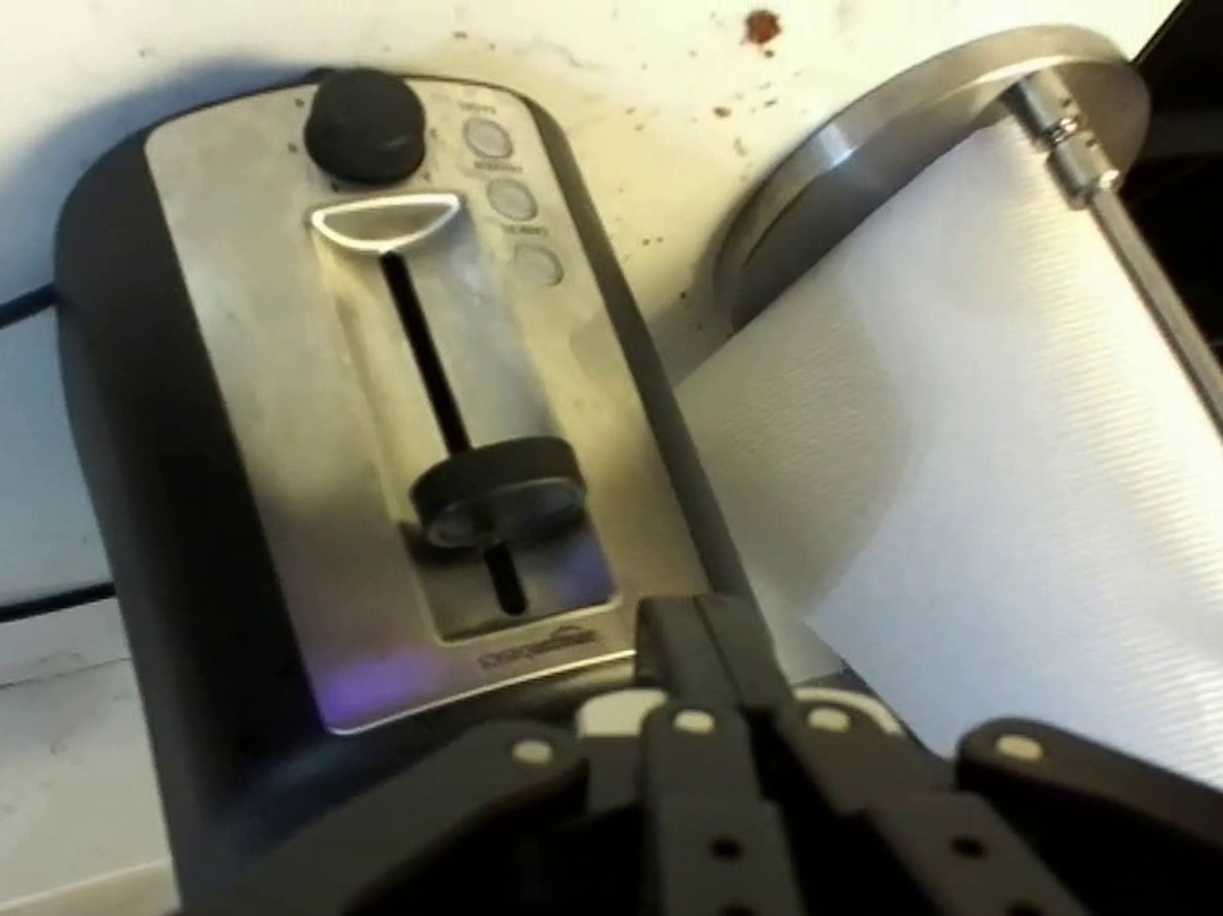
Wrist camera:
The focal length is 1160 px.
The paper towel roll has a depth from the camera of 38 cm.
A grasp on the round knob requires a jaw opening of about 3 cm.
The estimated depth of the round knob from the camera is 27 cm.
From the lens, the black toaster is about 27 cm away.
